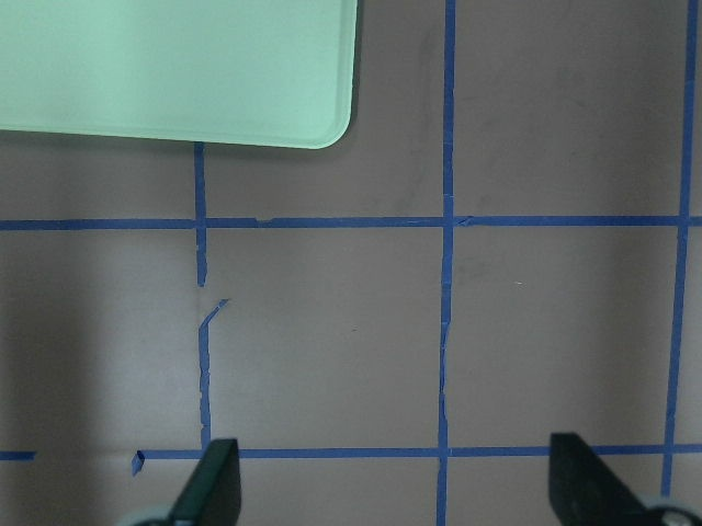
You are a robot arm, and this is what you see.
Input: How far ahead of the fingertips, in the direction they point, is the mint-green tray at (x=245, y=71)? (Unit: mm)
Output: 335 millimeters
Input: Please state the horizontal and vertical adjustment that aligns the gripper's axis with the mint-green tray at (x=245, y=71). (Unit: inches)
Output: 4.5 inches to the left / 8.0 inches up
